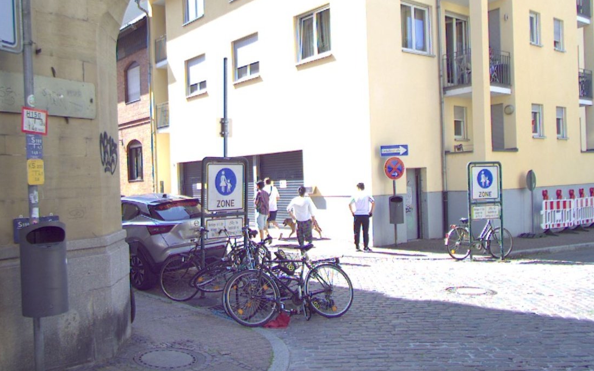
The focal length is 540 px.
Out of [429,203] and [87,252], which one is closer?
[87,252]

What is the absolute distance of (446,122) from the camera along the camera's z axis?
16915 mm

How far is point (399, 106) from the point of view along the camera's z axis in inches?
605

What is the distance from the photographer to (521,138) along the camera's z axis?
17.3 metres

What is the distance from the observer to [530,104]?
58.8 ft

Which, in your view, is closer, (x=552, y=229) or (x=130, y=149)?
(x=552, y=229)

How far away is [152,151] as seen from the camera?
76.0ft

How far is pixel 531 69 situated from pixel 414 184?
211 inches

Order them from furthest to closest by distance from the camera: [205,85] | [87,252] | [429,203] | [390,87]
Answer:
[205,85], [429,203], [390,87], [87,252]

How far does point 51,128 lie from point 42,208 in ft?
2.28

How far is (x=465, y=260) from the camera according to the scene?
1134 cm

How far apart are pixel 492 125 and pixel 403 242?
5.59m

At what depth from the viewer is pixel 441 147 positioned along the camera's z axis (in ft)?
54.5

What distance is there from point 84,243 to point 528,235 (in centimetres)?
1317

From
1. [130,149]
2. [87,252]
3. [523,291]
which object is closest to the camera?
[87,252]

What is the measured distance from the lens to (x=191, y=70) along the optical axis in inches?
818

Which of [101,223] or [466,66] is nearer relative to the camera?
[101,223]

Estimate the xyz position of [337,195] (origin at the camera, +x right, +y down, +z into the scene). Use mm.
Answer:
(1085, 254, 15275)

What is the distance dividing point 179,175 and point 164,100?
3.67 meters

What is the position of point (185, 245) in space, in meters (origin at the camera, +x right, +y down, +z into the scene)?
(-1.92, 0.99, 9.04)

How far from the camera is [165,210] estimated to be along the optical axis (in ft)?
30.9

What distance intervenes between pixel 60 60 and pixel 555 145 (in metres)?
17.7

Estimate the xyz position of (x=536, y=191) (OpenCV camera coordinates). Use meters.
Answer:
(7.42, 0.19, 17.95)
